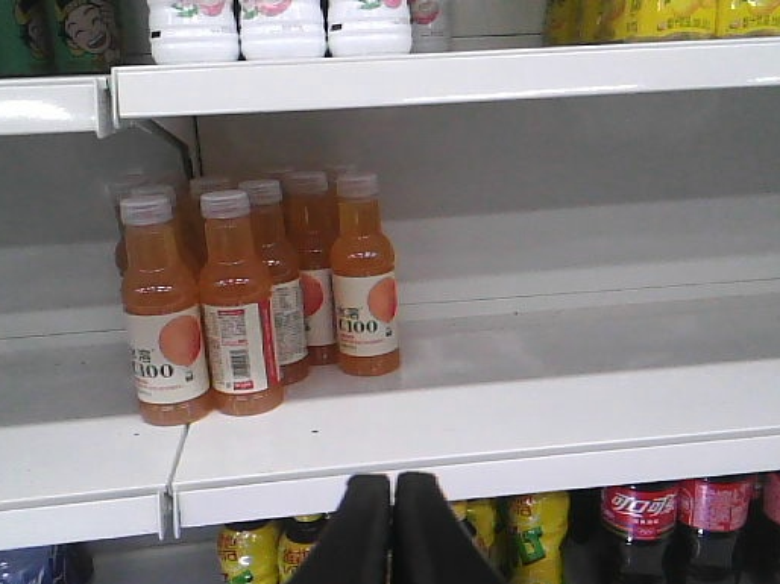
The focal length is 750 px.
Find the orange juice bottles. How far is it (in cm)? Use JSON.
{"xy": [245, 304], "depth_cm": 65.0}
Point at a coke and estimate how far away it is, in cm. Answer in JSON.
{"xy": [641, 524], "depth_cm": 79.8}
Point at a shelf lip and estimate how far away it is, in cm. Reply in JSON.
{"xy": [516, 457], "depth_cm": 60.1}
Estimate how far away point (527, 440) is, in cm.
62.3
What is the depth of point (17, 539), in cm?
56.5
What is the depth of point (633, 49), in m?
0.490
